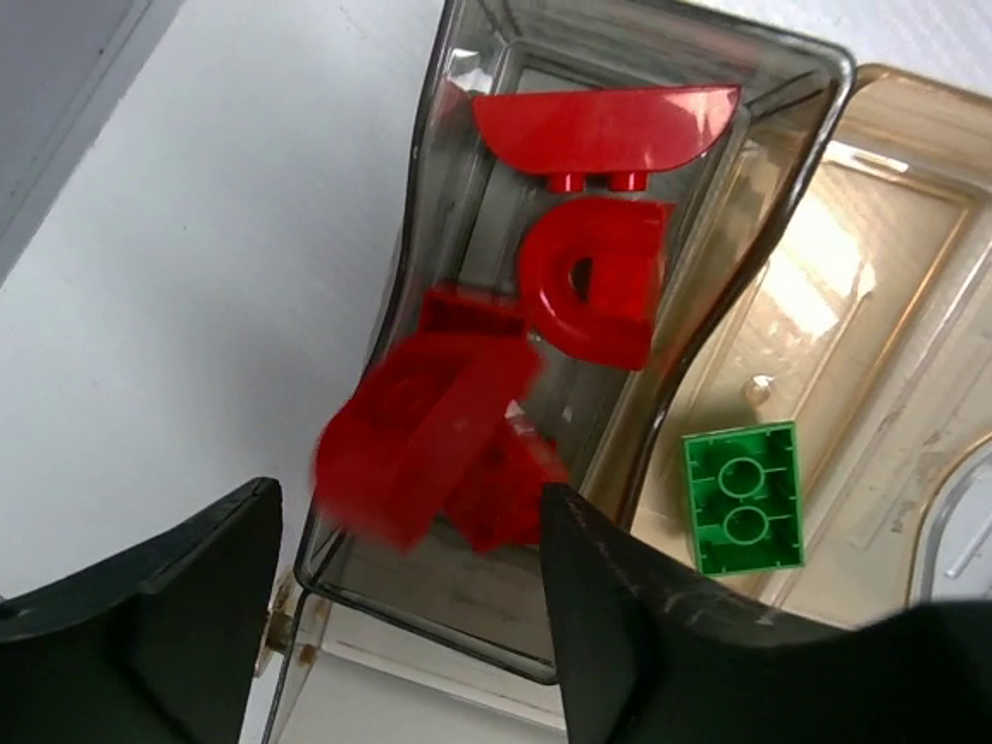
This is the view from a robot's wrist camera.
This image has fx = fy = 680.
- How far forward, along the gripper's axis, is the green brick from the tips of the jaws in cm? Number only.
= 3.7
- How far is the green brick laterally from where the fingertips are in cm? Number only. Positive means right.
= 10.0
